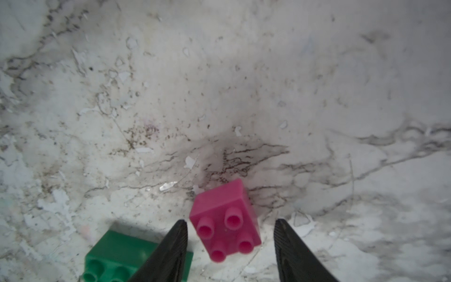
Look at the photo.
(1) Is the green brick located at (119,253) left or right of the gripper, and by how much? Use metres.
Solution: My estimate is 0.069 m left.
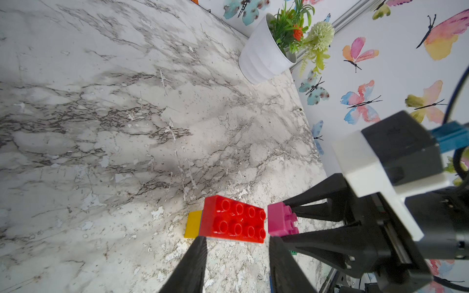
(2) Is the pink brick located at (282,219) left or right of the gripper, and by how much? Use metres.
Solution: My estimate is 0.045 m right.
